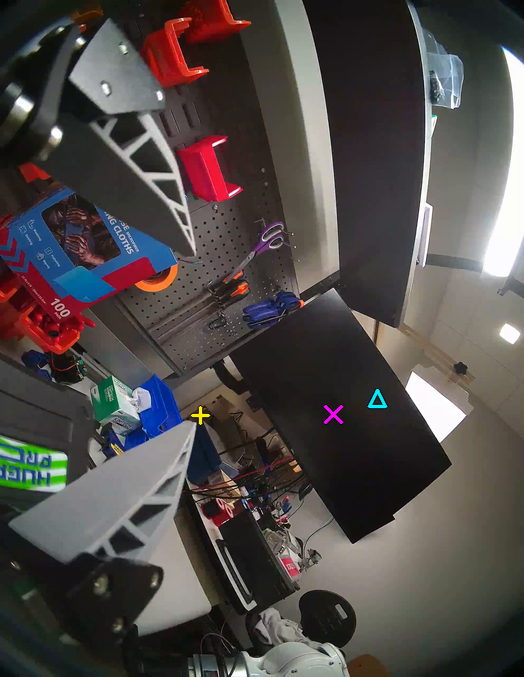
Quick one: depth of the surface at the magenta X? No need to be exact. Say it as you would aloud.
six hundred sixty-two millimetres
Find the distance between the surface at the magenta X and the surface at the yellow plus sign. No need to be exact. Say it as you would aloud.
seven hundred seventeen millimetres
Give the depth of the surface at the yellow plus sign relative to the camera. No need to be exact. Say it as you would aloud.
one thousand one hundred seventy-nine millimetres
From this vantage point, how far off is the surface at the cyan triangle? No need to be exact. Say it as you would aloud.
six hundred sixty-seven millimetres
